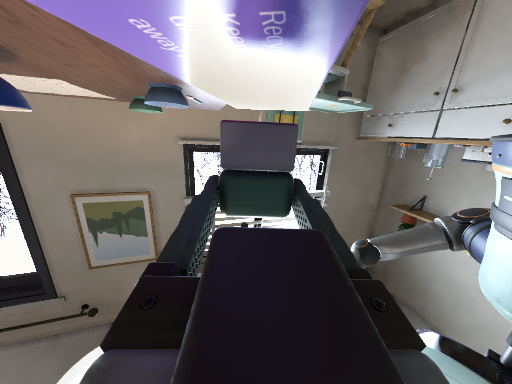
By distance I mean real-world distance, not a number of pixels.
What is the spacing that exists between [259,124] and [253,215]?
0.068 m

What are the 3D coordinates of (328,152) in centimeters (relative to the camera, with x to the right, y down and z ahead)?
(69.2, -37.7, 176.6)

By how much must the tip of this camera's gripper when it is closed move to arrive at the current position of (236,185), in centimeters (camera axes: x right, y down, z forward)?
(-1.4, 0.1, -3.0)

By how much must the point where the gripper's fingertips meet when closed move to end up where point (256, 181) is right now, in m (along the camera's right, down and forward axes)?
(0.001, -0.002, -0.030)

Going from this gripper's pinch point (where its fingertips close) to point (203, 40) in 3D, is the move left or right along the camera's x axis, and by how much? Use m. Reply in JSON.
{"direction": "left", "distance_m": 0.020}

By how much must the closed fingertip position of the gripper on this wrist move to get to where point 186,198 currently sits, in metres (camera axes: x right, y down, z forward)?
(-0.522, 0.055, 1.221)

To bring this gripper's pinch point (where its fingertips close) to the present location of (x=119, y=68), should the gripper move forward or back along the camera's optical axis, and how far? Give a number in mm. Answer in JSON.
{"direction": "forward", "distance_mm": 221}

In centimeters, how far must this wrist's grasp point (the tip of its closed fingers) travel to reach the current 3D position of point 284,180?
3.7

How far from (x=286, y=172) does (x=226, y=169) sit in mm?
47

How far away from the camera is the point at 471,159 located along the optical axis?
1146 mm

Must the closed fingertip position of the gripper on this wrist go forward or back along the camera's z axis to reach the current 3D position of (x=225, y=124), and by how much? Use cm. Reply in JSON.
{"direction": "back", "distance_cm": 4.1}

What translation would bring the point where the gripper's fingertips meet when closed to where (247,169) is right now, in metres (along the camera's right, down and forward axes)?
(-0.006, -0.010, -0.031)

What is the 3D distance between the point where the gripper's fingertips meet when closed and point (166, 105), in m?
0.579

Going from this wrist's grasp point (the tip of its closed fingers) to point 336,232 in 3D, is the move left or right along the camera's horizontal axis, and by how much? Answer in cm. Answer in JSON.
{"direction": "right", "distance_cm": 4.4}

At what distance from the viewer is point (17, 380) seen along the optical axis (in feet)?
3.867

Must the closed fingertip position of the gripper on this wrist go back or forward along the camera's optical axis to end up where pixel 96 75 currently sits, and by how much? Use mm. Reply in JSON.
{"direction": "forward", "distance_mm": 284}

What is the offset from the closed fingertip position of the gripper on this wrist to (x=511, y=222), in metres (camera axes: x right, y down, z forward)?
(0.438, 0.059, 0.148)

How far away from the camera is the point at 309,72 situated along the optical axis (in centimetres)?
10.2

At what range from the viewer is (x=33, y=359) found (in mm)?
1288

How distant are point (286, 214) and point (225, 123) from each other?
0.270 feet
